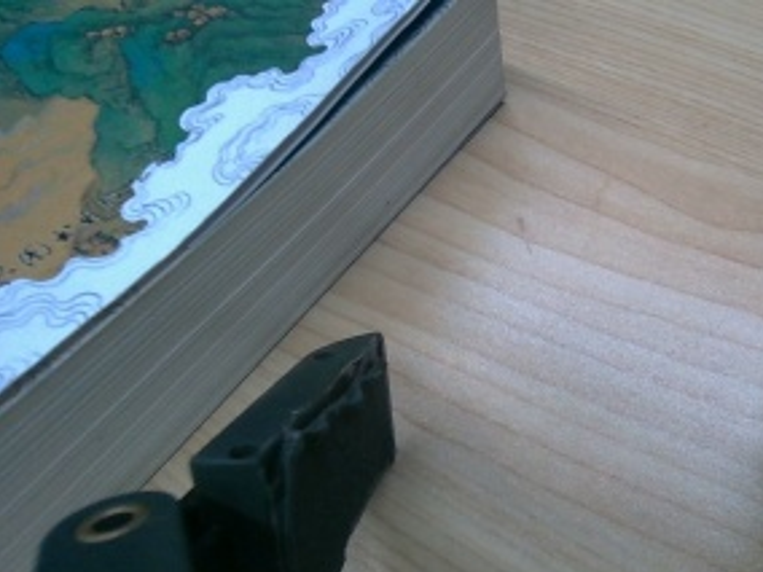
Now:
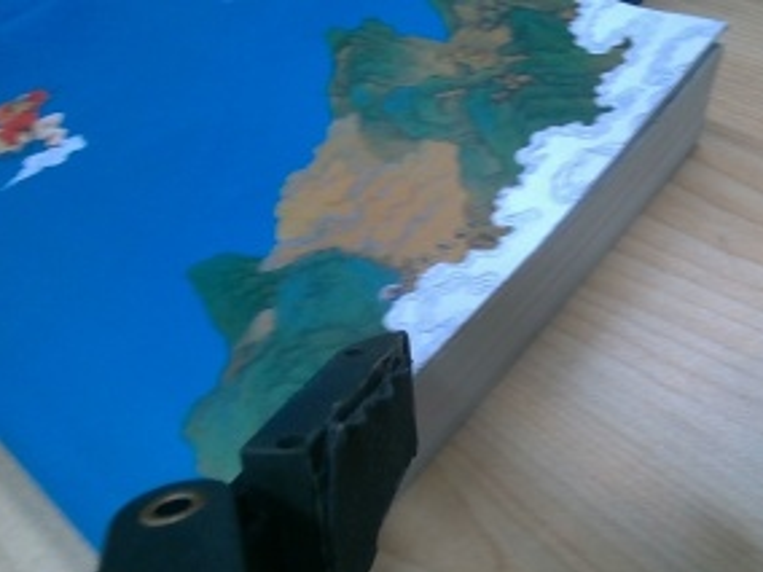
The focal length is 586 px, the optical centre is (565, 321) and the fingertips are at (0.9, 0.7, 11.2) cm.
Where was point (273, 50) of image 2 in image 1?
out of view
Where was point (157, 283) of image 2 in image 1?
out of view
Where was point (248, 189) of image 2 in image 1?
out of view
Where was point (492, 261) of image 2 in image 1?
[97, 276]
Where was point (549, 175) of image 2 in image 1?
[218, 145]
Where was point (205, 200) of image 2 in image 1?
out of view
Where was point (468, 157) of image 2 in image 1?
[111, 120]
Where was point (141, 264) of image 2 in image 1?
out of view
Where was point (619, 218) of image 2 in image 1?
[367, 202]
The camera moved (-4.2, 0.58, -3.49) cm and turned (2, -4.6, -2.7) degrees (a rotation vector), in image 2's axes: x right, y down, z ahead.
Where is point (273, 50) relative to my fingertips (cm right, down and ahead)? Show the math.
Match in image 1: out of view, so can't triangulate
Depth ≈ 15.8 cm
Right of the camera ≈ -8.0 cm
Down from the camera ≈ -7.4 cm
From the fingertips = (right, down, depth) - fingertips = (-8.0, -7.4, 15.8) - (0.9, 0.7, 11.2) = (-8.9, -8.1, 4.6) cm
Between the fingers? no
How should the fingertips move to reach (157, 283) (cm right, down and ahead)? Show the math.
Match in image 1: out of view, so can't triangulate
Depth ≈ 12.0 cm
Right of the camera = (x - centre x) × depth / focal length = (157 - 565) × 12.0 / 586 = -8.4 cm
Down from the camera = (y - centre y) × depth / focal length = (283 - 321) × 12.0 / 586 = -0.8 cm
From the fingertips = (right, down, depth) - fingertips = (-8.4, -0.8, 12.0) - (0.9, 0.7, 11.2) = (-9.3, -1.5, 0.8) cm
Between the fingers? no
